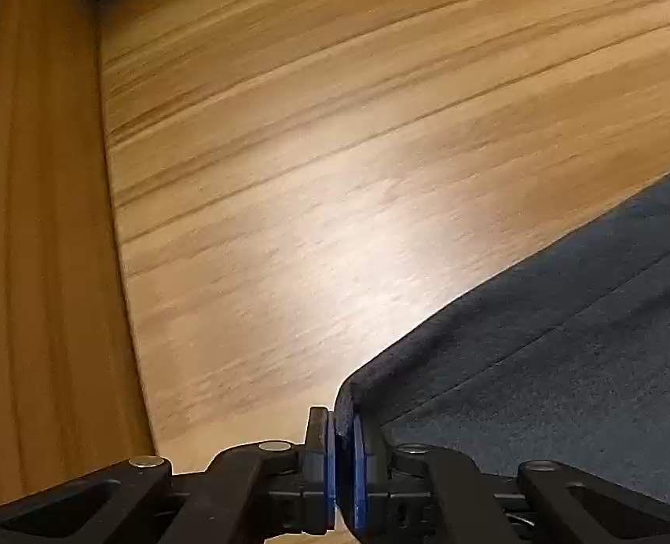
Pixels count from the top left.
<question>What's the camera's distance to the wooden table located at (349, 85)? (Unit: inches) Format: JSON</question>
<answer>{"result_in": 12.1}</answer>
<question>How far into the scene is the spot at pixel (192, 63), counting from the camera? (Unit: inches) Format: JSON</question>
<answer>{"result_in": 13.6}</answer>
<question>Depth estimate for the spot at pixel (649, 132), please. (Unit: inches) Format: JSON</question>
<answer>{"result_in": 10.1}</answer>
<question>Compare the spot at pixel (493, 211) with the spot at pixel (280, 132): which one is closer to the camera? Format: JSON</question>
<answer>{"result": "spot at pixel (493, 211)"}</answer>
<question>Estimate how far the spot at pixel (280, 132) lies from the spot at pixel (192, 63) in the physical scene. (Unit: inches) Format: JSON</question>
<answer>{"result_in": 3.6}</answer>
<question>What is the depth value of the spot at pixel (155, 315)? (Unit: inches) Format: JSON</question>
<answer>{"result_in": 10.9}</answer>
